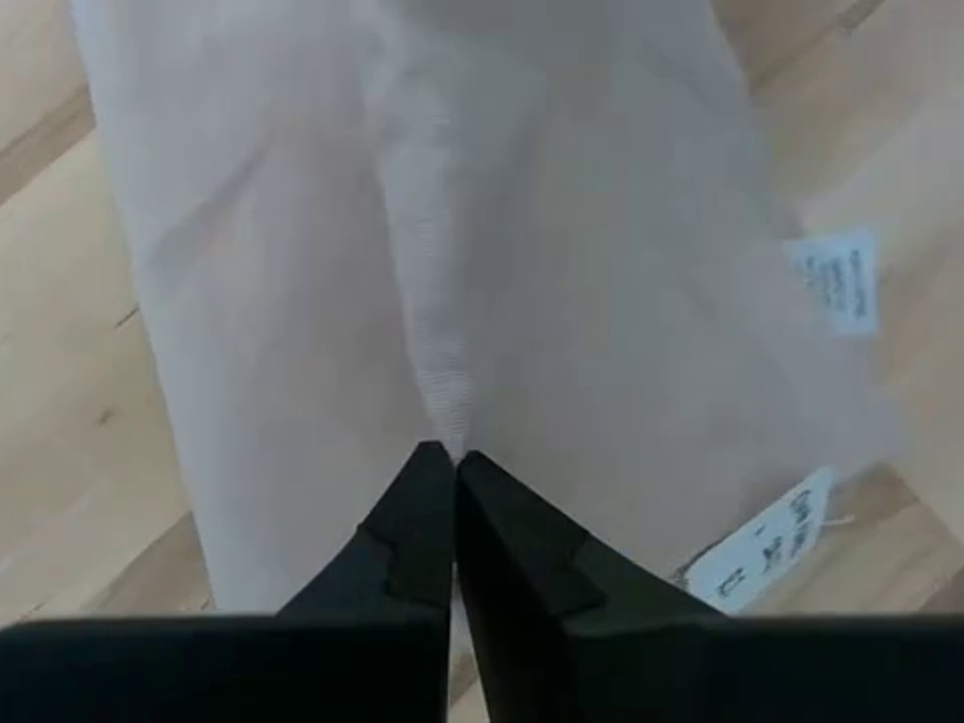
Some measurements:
Quick one: is the white label at (x=838, y=272) under 1.2 inches wide?
Answer: Yep.
Tell me the distance between the camera and the white label at (x=838, y=272). Roughly is fine.
Answer: ~6 inches.
